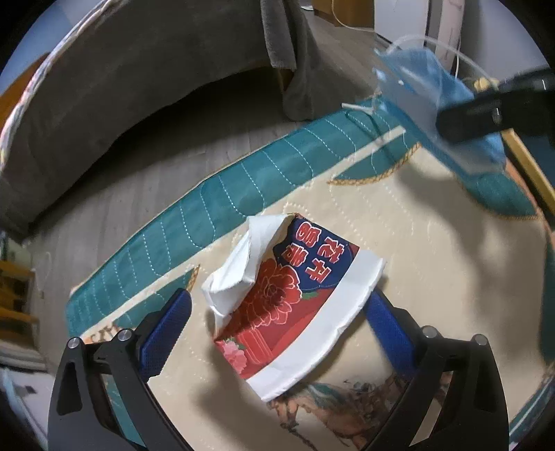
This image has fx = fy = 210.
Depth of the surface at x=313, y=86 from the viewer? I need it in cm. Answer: 53.7
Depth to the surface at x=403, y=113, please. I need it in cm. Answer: 8.6
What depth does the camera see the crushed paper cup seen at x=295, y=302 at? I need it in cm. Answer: 10.0
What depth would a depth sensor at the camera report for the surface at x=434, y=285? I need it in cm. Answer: 10.4
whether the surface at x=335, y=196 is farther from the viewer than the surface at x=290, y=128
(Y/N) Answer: N
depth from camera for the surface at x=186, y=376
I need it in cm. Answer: 10.8
